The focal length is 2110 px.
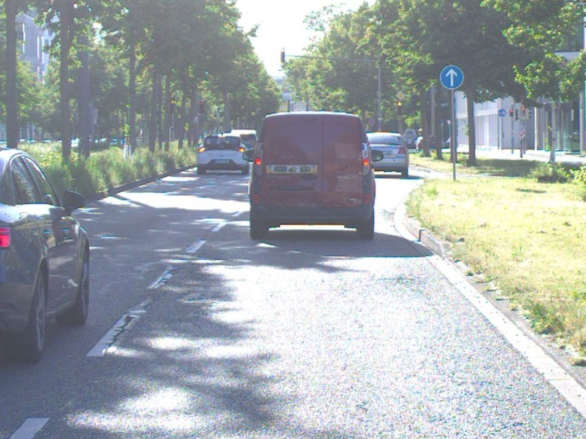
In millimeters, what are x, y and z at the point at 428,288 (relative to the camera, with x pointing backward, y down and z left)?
(-20781, 681, -1343)

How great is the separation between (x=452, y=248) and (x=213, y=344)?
34.8 ft

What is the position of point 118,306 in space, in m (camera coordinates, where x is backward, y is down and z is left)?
(-18.64, 0.76, 1.54)

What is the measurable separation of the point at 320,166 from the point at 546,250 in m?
5.11

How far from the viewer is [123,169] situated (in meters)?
51.1

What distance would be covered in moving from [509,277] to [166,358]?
6.88m

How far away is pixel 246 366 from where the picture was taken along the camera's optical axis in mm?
14120

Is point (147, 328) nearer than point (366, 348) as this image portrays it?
No

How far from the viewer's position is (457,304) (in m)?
18.9

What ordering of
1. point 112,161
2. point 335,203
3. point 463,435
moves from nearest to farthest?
1. point 463,435
2. point 335,203
3. point 112,161

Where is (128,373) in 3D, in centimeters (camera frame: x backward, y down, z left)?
(-1373, 100, 106)

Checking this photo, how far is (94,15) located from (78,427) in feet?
137

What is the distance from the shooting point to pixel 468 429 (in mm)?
11170

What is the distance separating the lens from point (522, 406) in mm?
12094

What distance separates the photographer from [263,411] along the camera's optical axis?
11865 mm

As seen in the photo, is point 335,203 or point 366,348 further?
point 335,203

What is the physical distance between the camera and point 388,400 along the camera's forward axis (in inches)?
487

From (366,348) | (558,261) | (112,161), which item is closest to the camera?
(366,348)

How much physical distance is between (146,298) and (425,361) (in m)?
5.59

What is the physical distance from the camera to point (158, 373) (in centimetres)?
1371

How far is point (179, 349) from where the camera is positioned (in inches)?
595

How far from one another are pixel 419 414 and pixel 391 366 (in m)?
2.40

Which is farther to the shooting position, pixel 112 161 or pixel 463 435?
pixel 112 161
